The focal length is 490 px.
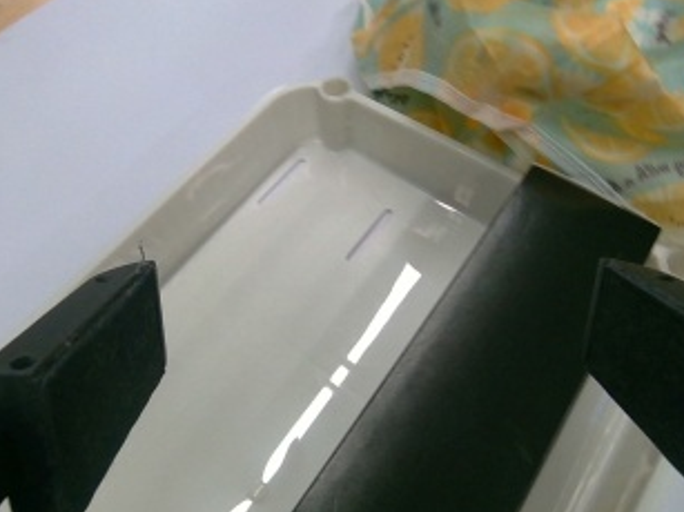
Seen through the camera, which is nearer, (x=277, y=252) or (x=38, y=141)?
(x=277, y=252)

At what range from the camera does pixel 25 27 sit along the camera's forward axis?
32.2cm

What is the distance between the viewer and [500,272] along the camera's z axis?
16.3cm

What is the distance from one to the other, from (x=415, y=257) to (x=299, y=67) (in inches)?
5.73

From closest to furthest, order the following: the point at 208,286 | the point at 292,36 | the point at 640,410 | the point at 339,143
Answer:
the point at 640,410 → the point at 208,286 → the point at 339,143 → the point at 292,36

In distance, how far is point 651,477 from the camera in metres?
0.183

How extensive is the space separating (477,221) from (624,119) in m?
0.077

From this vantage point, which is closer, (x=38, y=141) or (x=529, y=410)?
(x=529, y=410)

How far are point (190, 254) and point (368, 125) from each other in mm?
107

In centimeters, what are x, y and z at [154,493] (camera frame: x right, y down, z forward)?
(-7.3, 9.2, 18.4)

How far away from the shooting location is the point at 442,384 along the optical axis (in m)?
0.147

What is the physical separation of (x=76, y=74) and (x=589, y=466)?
1.132ft

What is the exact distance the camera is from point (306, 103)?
0.240 meters

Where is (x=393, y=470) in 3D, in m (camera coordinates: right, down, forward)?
(0.014, 0.060, 0.136)

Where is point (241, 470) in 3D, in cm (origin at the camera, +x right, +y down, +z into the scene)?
(-3.9, 8.4, 18.7)

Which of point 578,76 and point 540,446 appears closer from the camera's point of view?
point 540,446

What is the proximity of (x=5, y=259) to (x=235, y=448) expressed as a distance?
0.155m

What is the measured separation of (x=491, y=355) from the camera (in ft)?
0.493

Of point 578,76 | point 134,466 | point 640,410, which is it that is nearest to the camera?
point 640,410

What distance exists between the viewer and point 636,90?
0.540 feet

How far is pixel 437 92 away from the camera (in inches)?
7.70

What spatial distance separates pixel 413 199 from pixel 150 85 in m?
0.177

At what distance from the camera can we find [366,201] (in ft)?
0.799
